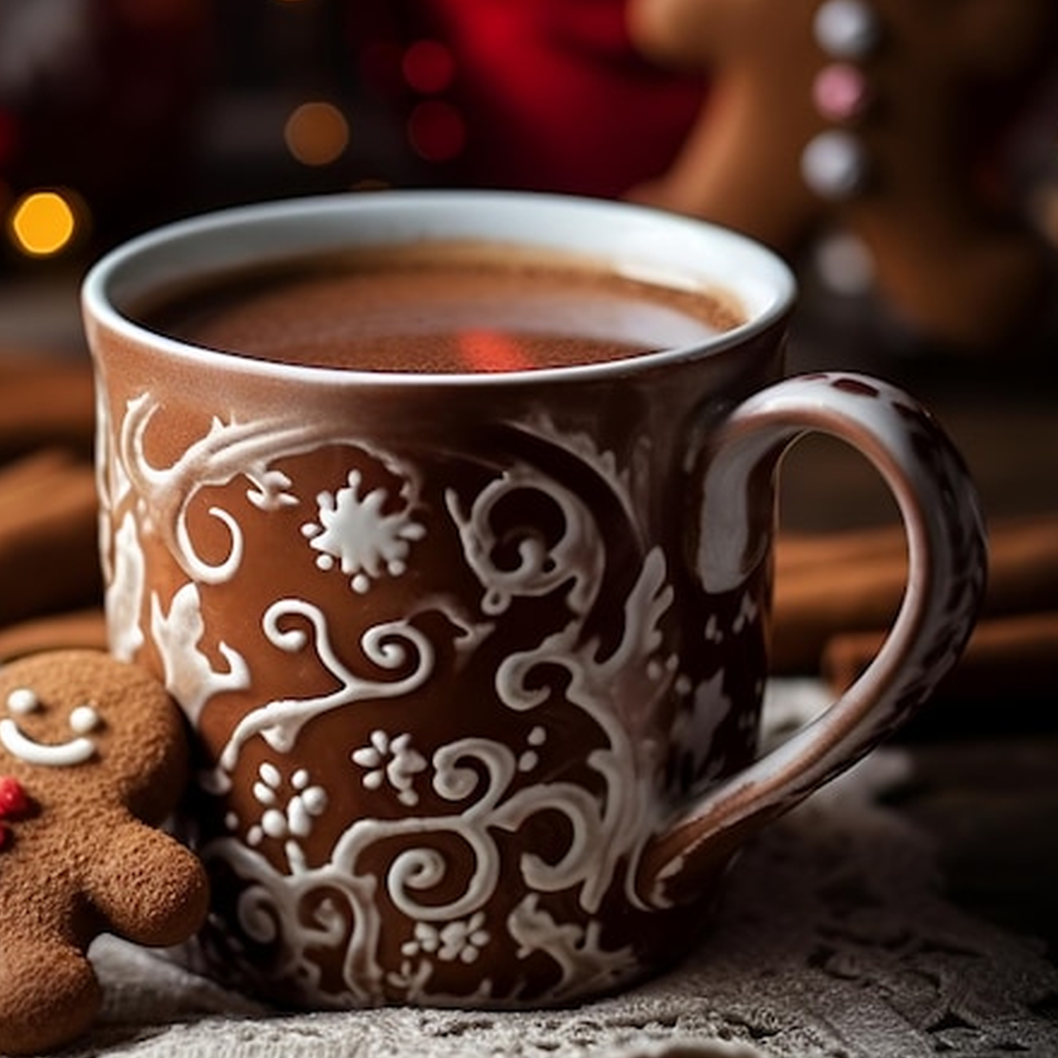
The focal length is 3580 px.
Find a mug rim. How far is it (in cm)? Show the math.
Location: (441, 222)
Edge pixels: (90, 270), (787, 265)
Span in pixels = sqrt((787 - 90)^2 + (270 - 265)^2) = 697 px
Real span: about 9.0 cm
Depth = focal length * real span / span in pixels = 3580 * 9.0 / 697 = 46.2 cm
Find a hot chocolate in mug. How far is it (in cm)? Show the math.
Location: (479, 580)
Edge pixels: (342, 198), (623, 984)
Span in pixels = sqrt((623 - 342)^2 + (984 - 198)^2) = 835 px
Real span: about 9.7 cm
Depth = focal length * real span / span in pixels = 3580 * 9.7 / 835 = 41.6 cm
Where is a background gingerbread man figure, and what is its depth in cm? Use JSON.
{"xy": [854, 68], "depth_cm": 57.0}
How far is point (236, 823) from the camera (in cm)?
42.5
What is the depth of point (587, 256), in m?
0.465
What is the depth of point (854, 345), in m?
0.623
